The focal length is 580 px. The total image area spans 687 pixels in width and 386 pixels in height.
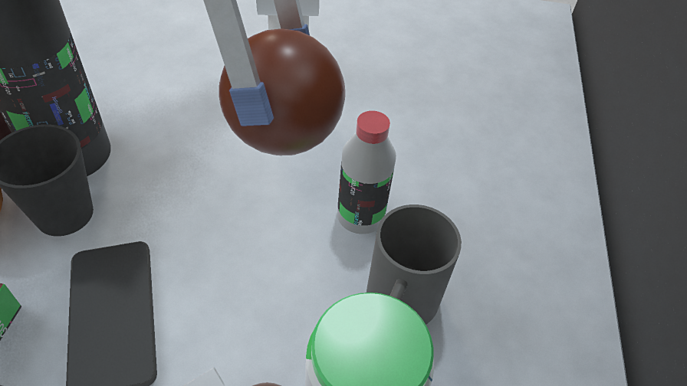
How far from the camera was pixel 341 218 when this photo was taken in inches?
23.97

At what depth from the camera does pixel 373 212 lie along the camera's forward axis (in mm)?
584

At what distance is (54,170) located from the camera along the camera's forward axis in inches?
23.38

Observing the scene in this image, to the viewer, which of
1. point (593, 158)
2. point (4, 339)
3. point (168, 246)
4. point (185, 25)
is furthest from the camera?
point (185, 25)

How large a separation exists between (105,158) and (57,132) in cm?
9.1

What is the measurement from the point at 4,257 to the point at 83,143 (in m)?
0.136

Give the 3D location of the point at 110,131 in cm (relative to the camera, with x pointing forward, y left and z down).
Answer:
(68.4, 27.6, -7.3)

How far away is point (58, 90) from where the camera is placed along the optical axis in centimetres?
55.0

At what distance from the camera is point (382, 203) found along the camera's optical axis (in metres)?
0.581

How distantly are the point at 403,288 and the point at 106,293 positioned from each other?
0.279 meters

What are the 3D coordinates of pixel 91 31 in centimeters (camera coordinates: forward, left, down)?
(80.4, 35.1, -22.5)

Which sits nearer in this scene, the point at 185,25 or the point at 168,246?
the point at 168,246

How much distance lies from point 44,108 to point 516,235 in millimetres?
494

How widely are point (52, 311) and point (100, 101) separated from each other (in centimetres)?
29.0

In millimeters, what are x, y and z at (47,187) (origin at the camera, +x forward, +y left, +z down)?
(518, 266, -5)

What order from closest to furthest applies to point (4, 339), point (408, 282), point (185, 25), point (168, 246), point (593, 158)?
point (408, 282)
point (4, 339)
point (168, 246)
point (593, 158)
point (185, 25)

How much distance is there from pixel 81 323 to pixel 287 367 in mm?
189

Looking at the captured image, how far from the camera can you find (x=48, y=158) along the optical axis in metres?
0.583

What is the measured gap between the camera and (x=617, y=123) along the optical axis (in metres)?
0.677

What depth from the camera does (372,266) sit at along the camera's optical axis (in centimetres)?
51.7

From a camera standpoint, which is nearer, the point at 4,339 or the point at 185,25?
the point at 4,339

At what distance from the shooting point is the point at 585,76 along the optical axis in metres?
0.823

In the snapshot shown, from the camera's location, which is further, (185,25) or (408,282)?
(185,25)
